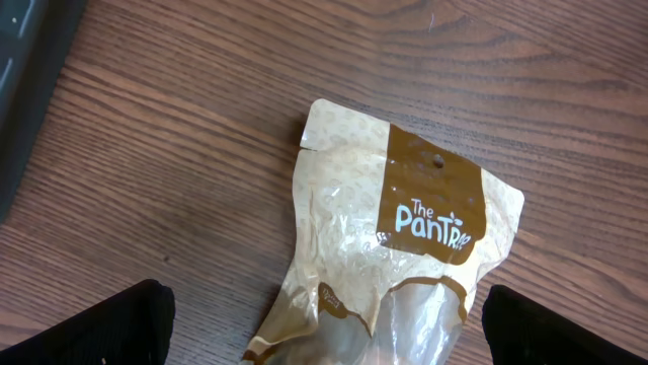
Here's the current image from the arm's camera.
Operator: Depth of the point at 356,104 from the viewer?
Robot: 212 mm
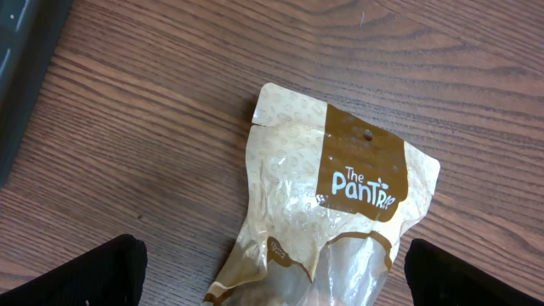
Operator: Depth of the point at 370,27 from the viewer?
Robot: 215 mm
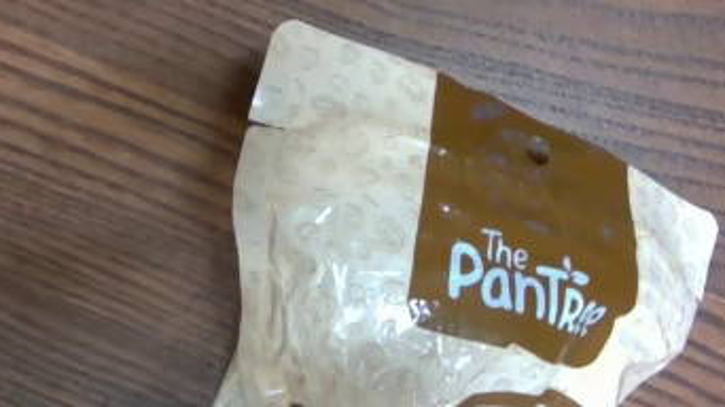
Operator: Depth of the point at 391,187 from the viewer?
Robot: 160 mm
